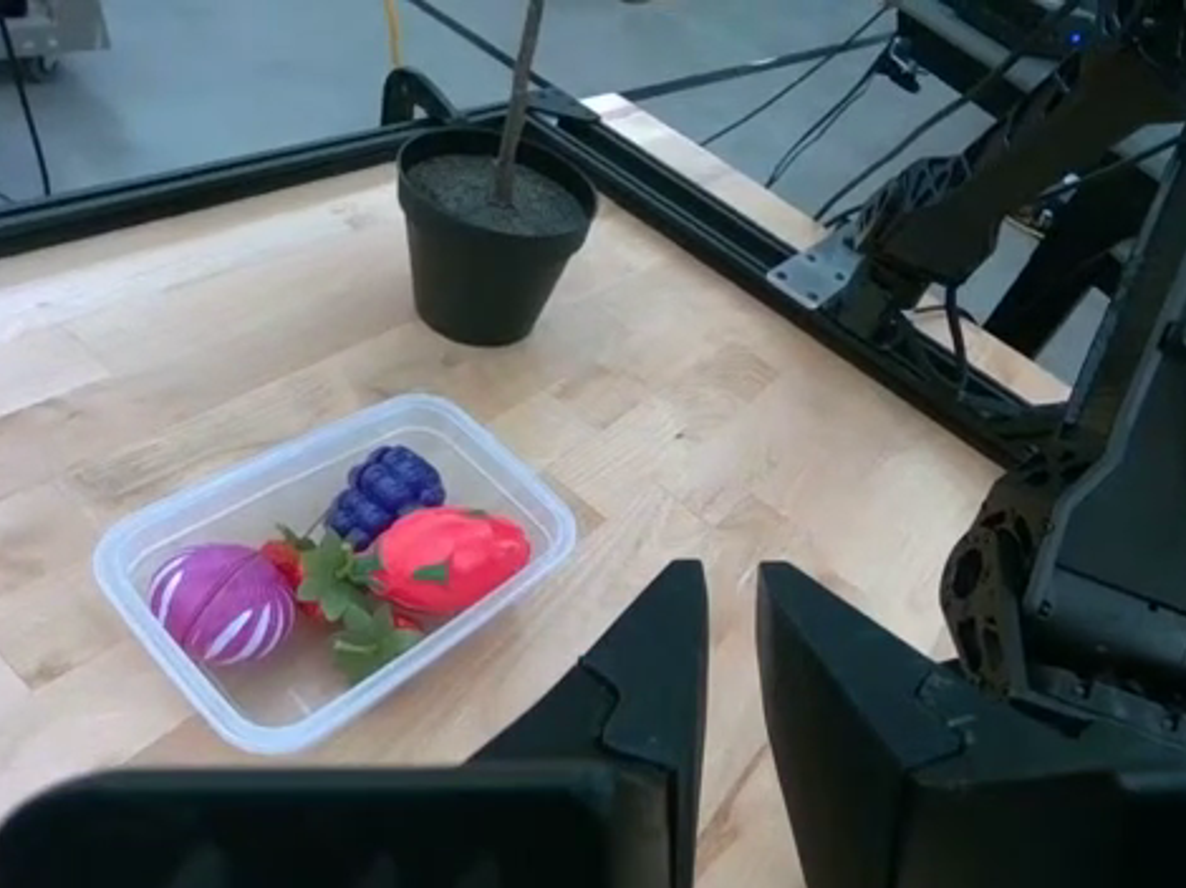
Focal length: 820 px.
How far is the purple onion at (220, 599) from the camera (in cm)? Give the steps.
Actual span ≈ 4.9 cm
Opposite edges: (220, 543), (220, 664)
Span in the image = 664 − 543 = 121 px
Distance = focal length × actual span ÷ span in the image = 820 × 4.9 ÷ 121 = 33.2 cm
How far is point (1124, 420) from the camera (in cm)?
26.1
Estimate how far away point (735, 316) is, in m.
0.659
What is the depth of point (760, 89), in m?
3.464
